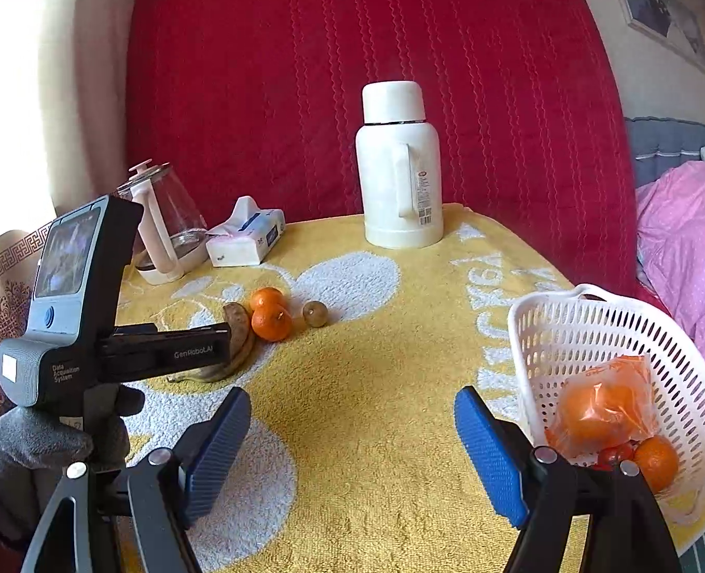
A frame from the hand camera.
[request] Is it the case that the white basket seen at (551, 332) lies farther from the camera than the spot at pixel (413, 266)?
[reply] no
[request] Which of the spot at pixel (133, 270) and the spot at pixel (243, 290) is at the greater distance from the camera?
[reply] the spot at pixel (133, 270)
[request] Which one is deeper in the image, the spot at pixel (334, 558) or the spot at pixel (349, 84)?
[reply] the spot at pixel (349, 84)
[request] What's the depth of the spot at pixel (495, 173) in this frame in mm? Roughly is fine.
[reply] roughly 806 mm
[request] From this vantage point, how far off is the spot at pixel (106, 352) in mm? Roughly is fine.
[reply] roughly 118 mm
